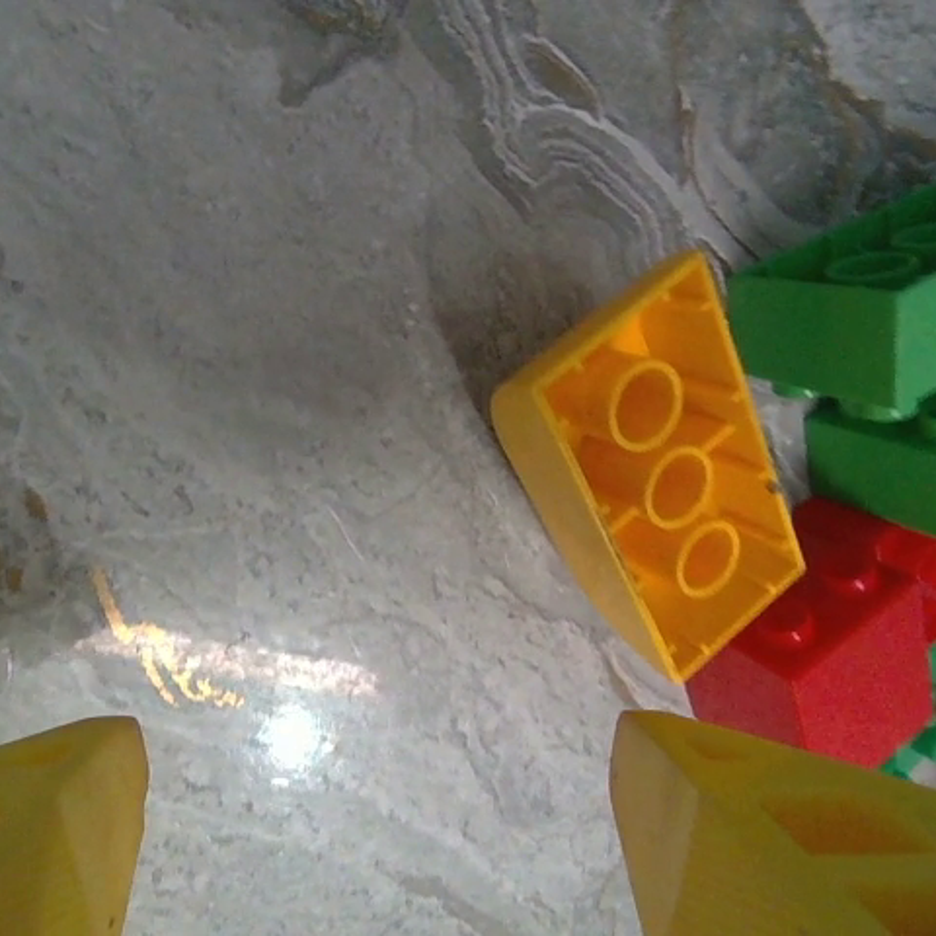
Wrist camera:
To stop the small green brick seen at (855,316) from being pushed sideways into the orange-yellow brick seen at (630,433), which side of the small green brick seen at (855,316) should a stopper go on, right or left, as the camera sees it? left
If a laser pointer's dot moved from the orange-yellow brick seen at (630,433) to the small green brick seen at (855,316) on a screen displaying this picture, would it travel left or right? right
